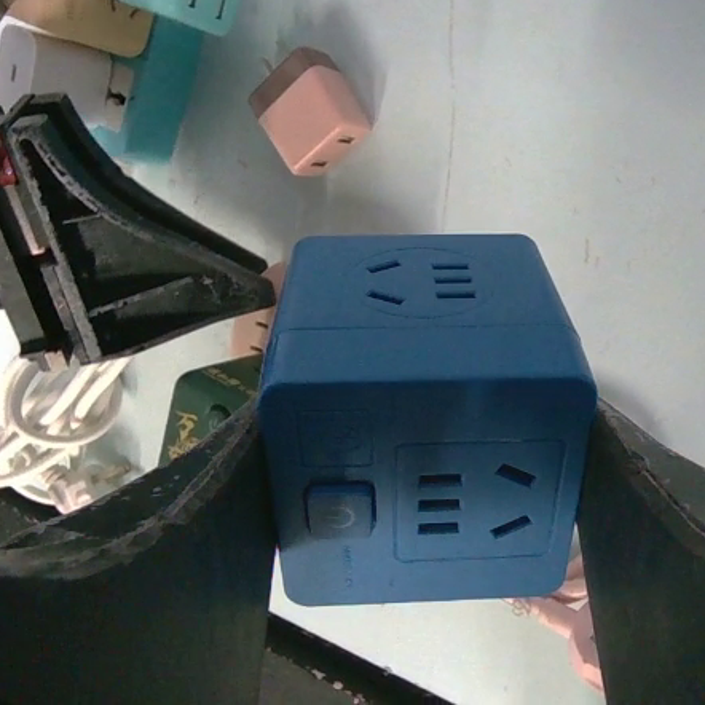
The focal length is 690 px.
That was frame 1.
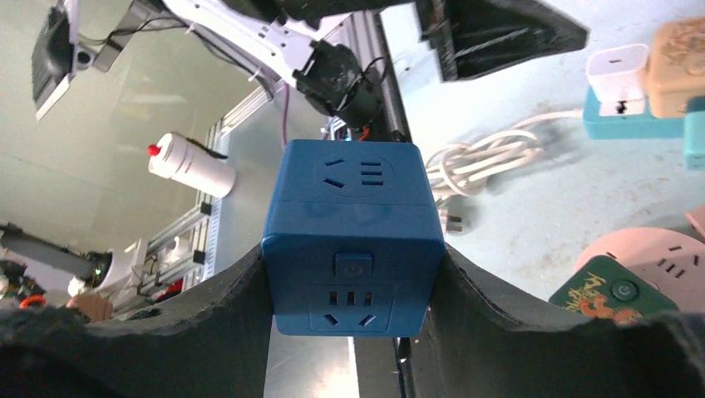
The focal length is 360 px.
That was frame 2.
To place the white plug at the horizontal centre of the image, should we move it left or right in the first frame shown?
right
